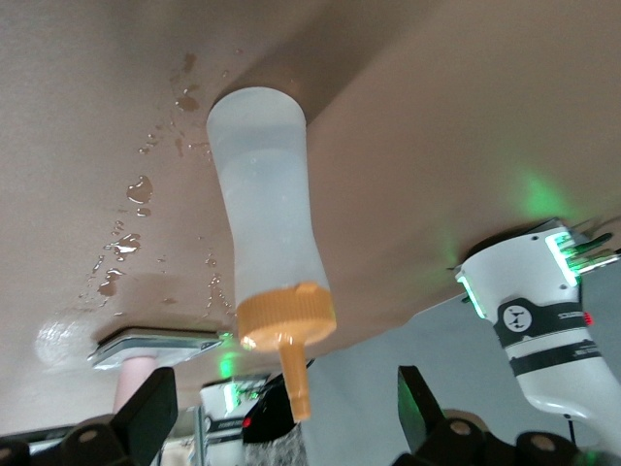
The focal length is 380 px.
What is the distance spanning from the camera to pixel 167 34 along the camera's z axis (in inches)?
8.08

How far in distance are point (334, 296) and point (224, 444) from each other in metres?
0.82

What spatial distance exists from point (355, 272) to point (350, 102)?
35.5 centimetres

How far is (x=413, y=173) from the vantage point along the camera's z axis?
0.37 metres

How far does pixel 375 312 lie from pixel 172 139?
659mm

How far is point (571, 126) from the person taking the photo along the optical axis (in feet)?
1.15

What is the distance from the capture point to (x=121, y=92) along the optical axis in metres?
0.23

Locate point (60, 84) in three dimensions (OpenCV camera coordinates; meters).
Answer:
(-0.149, -0.088, 0.219)

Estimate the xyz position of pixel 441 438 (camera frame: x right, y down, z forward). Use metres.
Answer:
(0.034, 0.055, 0.100)

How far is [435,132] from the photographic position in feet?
1.06

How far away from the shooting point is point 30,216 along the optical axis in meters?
0.32

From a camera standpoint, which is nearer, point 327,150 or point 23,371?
point 327,150

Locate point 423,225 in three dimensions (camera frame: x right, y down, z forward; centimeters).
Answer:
(14.3, -1.2, 48.7)

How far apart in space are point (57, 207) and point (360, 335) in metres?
0.85

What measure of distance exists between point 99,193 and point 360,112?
224 millimetres

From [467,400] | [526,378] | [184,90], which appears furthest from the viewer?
[467,400]

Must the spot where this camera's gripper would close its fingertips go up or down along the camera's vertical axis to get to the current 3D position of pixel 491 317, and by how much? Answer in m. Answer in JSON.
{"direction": "down", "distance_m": 0.067}

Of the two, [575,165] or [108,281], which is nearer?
[575,165]

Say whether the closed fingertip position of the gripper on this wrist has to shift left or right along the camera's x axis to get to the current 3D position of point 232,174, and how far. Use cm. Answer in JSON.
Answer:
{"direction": "left", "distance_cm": 3.8}

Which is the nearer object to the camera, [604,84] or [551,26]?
[551,26]

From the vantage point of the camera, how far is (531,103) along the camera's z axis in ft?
1.02

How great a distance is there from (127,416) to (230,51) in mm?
197

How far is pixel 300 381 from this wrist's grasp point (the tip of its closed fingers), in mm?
28

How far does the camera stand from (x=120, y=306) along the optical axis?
53.1 cm

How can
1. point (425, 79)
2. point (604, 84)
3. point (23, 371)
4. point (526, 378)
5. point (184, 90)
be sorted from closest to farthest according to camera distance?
point (184, 90) < point (425, 79) < point (604, 84) < point (526, 378) < point (23, 371)

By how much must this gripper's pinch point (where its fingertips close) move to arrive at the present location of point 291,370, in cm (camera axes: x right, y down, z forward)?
(0.0, 0.9, 2.6)

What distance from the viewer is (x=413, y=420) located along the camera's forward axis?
12.5cm
